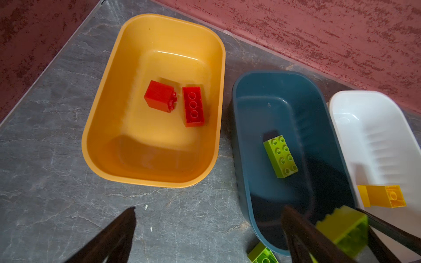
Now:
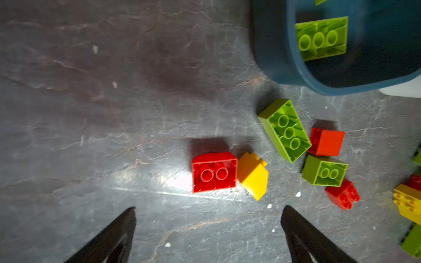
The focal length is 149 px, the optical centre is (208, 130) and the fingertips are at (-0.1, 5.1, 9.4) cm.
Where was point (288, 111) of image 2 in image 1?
[269, 253]
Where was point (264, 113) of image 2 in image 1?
[253, 252]
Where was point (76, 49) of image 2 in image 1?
[136, 207]
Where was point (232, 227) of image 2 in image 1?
out of view
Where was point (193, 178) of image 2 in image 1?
out of view
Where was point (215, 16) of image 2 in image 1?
[215, 185]
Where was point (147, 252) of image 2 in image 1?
out of view
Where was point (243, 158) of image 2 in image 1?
out of view
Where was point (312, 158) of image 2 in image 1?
out of view
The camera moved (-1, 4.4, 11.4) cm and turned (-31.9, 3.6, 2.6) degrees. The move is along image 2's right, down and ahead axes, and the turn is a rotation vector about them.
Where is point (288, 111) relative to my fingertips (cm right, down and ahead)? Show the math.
Match in image 1: (269, 253)
Lens distortion: small
With the camera's turn undone = (269, 253) rotated by (31.9, -3.6, -2.6) degrees = (249, 147)
Disparity in x = 249 - 288 = -39 px
Pixels from centre = 249 - 208 = 41 px
Depth = (focal length * move right - pixels from centre * move ahead) / disparity = (149 * (-1) - 41 * 11.4) / (-39) = (-149 - 467.4) / (-39) = -616.4 / (-39) = 15.8 cm
Right of the camera = (x - centre x) * depth / focal length = (288 - 208) * 15.8 / 149 = 8.5 cm
Down from the camera = (y - centre y) * depth / focal length = (111 - 130) * 15.8 / 149 = -2.0 cm
From the fingertips = (right, down, depth) - fingertips = (8.5, -2.0, 15.8) - (-0.1, 5.1, 9.4) = (8.6, -7.1, 6.4) cm
Between the fingers? no
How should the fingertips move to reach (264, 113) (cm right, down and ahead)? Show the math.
Match in image 1: (253, 252)
Lens distortion: small, but non-square pixels can throw off triangulation
Estimated depth ≈ 16.5 cm
Right of the camera = (x - centre x) * depth / focal length = (264 - 208) * 16.5 / 149 = 6.2 cm
Down from the camera = (y - centre y) * depth / focal length = (113 - 130) * 16.5 / 149 = -1.9 cm
From the fingertips = (right, down, depth) - fingertips = (6.2, -1.9, 16.5) - (-0.1, 5.1, 9.4) = (6.3, -7.0, 7.1) cm
Between the fingers? no
